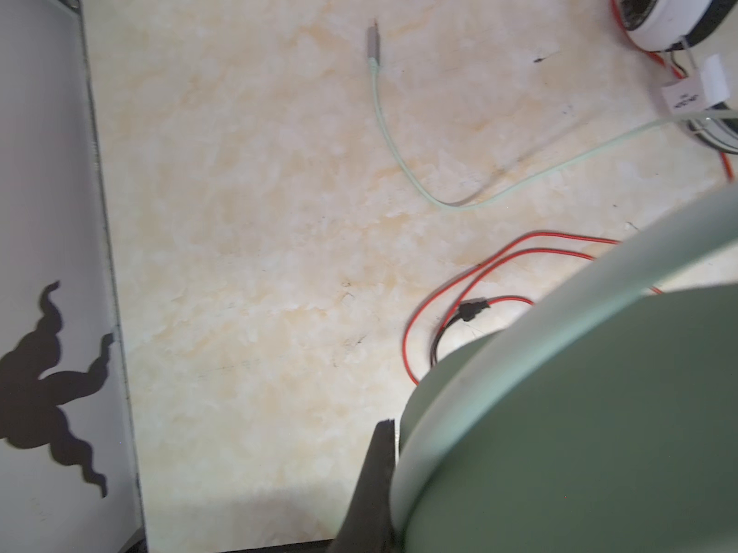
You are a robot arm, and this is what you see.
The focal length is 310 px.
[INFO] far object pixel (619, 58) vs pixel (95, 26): pixel (95, 26)
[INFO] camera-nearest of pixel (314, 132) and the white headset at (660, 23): the white headset at (660, 23)
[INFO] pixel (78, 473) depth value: 16.2 inches
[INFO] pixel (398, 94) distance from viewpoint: 13.0 inches
